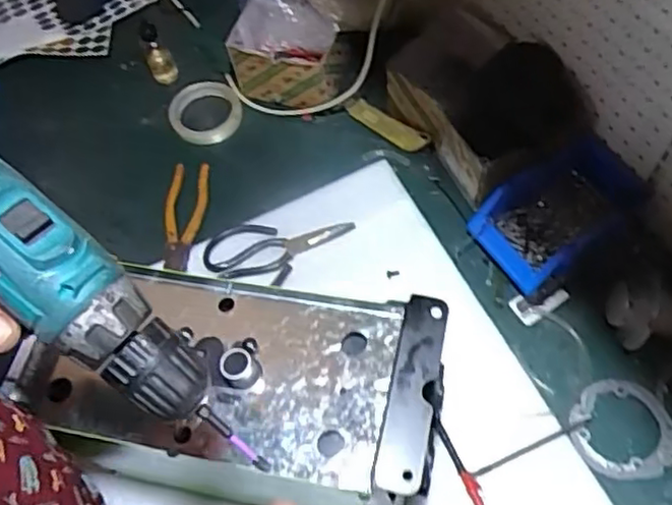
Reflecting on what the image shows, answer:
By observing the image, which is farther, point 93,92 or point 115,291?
point 93,92

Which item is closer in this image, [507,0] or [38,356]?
[38,356]

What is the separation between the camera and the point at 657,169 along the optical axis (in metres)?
0.75

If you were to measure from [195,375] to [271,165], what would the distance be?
22.36 inches

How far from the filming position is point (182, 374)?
0.34m

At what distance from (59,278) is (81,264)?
0.01 m

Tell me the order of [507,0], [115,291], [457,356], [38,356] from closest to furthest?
[115,291] < [38,356] < [457,356] < [507,0]

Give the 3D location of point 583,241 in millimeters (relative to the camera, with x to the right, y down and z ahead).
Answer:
(282, -12, 757)

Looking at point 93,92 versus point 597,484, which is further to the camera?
point 93,92

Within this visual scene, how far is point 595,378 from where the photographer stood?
753mm

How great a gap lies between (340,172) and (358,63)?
160 millimetres

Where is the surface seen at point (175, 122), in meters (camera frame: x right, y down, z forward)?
(-0.216, -0.175, 0.917)

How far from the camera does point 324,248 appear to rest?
2.721ft

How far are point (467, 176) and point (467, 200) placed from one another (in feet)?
0.13

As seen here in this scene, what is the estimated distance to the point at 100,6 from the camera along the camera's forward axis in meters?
1.02

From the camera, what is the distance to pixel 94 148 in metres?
0.93

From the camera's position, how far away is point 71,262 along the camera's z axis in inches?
12.67

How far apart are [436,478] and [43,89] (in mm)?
745

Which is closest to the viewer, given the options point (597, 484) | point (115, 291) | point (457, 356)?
point (115, 291)

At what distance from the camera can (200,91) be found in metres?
0.93

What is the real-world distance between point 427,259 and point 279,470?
39.9 centimetres

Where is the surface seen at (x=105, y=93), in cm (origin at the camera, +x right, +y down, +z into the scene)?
(-32.7, -22.6, 96.7)

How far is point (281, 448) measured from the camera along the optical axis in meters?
0.48
